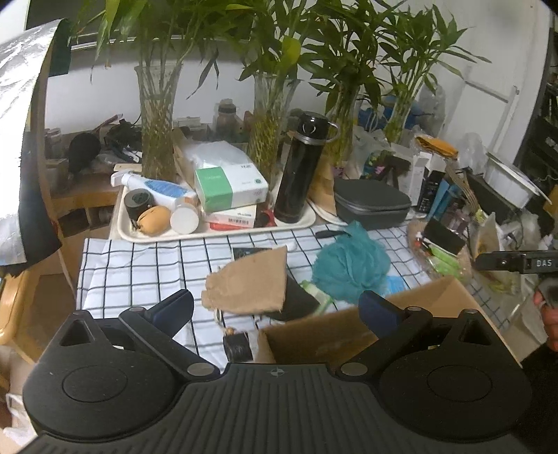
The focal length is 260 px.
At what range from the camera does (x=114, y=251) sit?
397 mm

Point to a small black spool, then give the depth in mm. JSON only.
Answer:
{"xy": [237, 344], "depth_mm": 302}

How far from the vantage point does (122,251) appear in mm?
403

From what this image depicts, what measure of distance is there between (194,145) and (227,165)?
0.133 metres

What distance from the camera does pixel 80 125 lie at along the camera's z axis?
0.779 meters

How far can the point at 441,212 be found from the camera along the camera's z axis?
67.2 centimetres

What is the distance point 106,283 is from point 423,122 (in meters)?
1.507

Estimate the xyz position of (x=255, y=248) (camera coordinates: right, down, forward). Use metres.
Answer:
(-0.038, 0.028, 0.456)

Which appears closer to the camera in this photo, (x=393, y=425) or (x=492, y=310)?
(x=393, y=425)

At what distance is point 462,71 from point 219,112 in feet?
4.235

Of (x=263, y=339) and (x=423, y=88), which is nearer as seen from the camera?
(x=263, y=339)

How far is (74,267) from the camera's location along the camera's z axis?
61.8cm

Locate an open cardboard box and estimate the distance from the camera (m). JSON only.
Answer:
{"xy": [335, 333], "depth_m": 0.221}

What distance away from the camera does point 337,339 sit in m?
0.229

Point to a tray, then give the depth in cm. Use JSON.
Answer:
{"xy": [216, 232], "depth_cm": 48.8}

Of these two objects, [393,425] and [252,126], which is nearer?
[393,425]

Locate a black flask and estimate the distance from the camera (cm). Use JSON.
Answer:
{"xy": [300, 167], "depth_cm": 49.8}

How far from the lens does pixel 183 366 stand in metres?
0.061

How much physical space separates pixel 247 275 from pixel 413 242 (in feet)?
1.492

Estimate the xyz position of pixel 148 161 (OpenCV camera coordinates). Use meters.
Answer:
(-0.293, -0.162, 0.521)

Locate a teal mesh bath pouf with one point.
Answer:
(351,267)

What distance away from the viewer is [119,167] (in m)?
0.572
